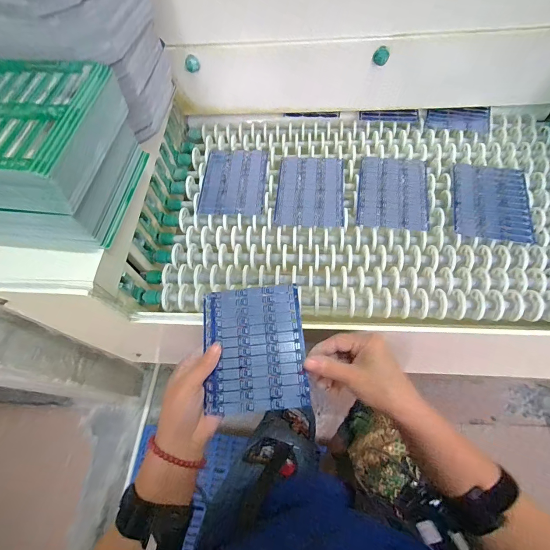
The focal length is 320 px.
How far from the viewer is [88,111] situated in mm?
311

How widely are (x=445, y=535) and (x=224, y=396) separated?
26.7cm

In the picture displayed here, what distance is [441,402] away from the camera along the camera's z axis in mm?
1256

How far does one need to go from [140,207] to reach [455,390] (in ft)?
4.269

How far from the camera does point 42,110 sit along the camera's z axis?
12.07 inches

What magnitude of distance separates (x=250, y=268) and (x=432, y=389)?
1.157 metres

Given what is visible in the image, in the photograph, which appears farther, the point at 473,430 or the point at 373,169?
the point at 473,430

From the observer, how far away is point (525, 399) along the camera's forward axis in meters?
1.205

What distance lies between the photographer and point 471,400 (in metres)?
1.207

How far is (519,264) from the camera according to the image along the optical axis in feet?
1.490

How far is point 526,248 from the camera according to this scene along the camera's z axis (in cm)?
46.1

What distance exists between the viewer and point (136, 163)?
0.430 m

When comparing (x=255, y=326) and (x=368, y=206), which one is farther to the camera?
(x=368, y=206)

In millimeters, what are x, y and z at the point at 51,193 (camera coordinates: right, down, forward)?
(-205, -74, 289)

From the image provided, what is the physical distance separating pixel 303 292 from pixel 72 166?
0.310 metres

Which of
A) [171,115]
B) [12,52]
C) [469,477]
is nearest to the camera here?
[469,477]

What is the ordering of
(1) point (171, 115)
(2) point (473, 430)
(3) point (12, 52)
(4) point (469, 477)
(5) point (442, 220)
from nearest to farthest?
(4) point (469, 477)
(3) point (12, 52)
(5) point (442, 220)
(1) point (171, 115)
(2) point (473, 430)

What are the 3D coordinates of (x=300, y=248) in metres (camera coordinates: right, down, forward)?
(0.038, -0.040, 0.482)

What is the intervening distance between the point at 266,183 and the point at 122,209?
0.235 metres

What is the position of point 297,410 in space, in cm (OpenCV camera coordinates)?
(5.3, 31.9, 74.1)

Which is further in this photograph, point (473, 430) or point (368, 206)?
point (473, 430)

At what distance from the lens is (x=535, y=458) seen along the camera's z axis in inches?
45.37

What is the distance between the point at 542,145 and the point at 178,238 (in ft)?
2.109
